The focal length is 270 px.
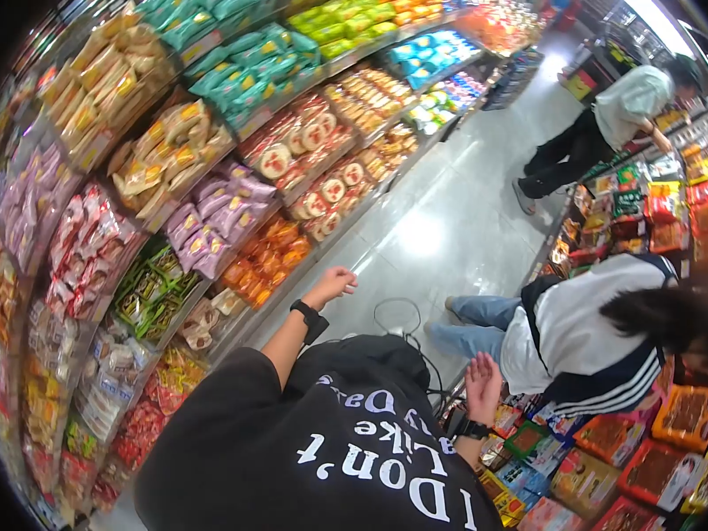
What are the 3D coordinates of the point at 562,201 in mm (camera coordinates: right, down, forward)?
(1670, -529, 1672)

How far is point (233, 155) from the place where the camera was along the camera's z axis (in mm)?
641

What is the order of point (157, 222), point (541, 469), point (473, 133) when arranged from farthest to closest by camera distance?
point (473, 133)
point (541, 469)
point (157, 222)

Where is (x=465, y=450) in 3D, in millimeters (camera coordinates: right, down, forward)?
(213, 360, 407)

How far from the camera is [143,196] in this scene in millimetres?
469

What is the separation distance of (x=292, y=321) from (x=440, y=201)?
1.41 m

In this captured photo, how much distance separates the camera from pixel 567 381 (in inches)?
17.75

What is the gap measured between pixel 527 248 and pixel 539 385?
1.38m

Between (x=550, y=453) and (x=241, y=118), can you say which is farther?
(x=550, y=453)

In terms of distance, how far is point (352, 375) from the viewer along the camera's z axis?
0.45 metres

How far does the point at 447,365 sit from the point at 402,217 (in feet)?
2.93

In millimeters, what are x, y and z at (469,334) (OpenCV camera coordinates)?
(482, 288, 1047)

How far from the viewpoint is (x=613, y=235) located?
0.99m

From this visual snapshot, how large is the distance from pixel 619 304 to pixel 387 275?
1.26 meters

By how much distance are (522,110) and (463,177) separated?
3.602 ft

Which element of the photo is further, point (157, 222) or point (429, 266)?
point (429, 266)

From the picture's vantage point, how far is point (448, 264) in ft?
5.25

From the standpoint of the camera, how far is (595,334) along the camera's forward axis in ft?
1.21

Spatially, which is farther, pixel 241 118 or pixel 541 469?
pixel 541 469

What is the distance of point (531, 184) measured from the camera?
1492 mm

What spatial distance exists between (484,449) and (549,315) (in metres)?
0.66

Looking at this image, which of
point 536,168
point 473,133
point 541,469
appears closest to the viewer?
point 541,469

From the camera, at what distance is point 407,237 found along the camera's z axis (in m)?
1.59
